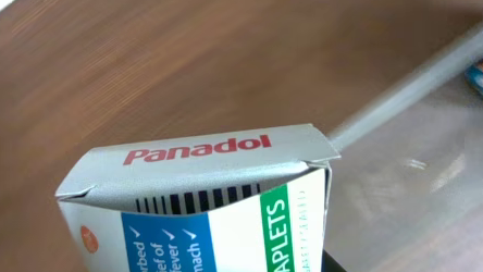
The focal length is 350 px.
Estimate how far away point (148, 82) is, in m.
0.325
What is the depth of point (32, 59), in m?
0.334
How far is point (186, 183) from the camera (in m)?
0.061
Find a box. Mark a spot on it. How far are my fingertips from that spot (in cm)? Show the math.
Where the fingertips would meet: at (216, 256), depth ≈ 9.5 cm
Box: at (195, 210), depth ≈ 6.3 cm
Forward = object depth − fingertip depth = 6.3 − 9.5 = -3.2 cm
Right of the fingertips ≈ -0.4 cm
Down from the fingertips ≈ -2.0 cm
Straight-line distance = √(forward² + right² + down²) = √((-3.2)² + (-0.4)² + (-2.0)²) = 3.8 cm
